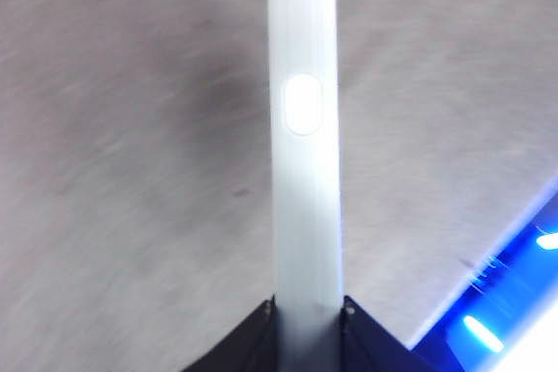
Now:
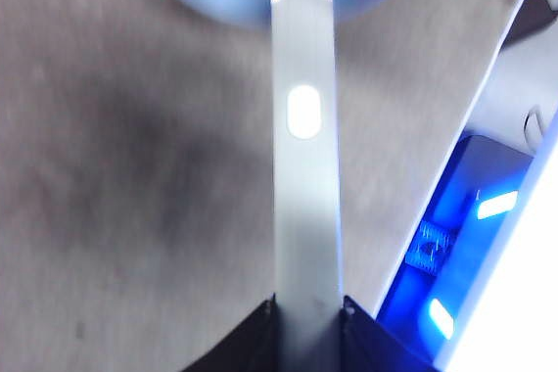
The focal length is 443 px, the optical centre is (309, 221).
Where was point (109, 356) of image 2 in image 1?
[258, 218]
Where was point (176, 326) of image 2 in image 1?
hidden
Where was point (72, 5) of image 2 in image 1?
out of view
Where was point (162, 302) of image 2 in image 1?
hidden
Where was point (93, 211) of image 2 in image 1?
hidden
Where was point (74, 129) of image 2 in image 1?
hidden
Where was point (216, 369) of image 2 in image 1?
on the gripper
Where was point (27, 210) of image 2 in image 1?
[225, 80]
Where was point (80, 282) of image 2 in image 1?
[252, 151]
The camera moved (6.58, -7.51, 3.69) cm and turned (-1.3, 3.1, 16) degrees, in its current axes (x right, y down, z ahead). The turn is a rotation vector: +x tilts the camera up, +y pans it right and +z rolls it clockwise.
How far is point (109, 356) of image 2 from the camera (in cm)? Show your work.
Match in image 1: (258, 218)
Lens distortion: small
Without the rotation = (258, 218) rotated by (1.3, -3.1, -16) degrees = (234, 226)
Shift in y = 226 − 356 = -130 px
Pixels from centre = 226 − 221 = 5 px
Depth = (focal length × move down − pixels from centre × move ahead) ÷ shift = (443 × (-7.51) − 5 × 3.69) ÷ (-130) = (-3326.93 − 18.45) ÷ (-130) = -3345.38 ÷ (-130) = 25.7 cm
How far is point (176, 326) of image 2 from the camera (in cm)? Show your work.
Match in image 1: hidden, so can't triangulate
Depth by eye ≈ 25.7 cm
